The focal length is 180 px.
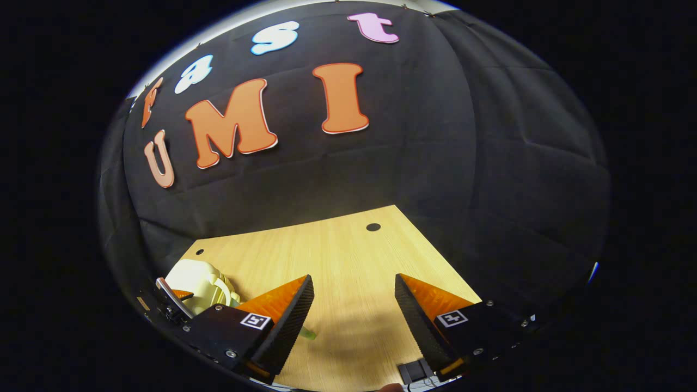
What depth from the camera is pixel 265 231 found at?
29.29 inches

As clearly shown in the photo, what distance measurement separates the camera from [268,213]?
0.710 m

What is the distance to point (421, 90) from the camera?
0.519 metres

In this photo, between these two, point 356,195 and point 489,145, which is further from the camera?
point 356,195

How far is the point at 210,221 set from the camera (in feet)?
2.209

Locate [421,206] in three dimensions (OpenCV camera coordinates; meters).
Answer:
(0.354, 0.026, 0.811)

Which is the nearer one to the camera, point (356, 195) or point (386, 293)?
point (386, 293)

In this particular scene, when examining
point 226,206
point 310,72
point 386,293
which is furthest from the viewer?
point 226,206

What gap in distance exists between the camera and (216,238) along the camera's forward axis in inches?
28.76

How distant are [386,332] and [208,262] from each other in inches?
29.52

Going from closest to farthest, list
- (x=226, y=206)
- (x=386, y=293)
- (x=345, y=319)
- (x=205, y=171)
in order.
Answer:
(x=345, y=319), (x=386, y=293), (x=205, y=171), (x=226, y=206)

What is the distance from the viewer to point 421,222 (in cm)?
84.5

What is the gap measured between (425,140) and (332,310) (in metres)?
0.738

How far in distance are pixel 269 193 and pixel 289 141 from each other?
251mm

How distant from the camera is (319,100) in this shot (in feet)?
1.652

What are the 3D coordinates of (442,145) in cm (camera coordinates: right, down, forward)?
(37.7, -25.8, 60.9)

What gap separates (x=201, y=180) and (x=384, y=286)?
0.816 meters

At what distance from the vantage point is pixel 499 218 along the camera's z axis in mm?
497

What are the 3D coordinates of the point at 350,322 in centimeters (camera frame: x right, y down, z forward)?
(0.3, 29.3, 29.2)

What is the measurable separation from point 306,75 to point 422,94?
443mm

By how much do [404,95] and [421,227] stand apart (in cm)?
71.1

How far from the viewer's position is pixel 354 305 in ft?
1.109

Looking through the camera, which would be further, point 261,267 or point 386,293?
point 261,267
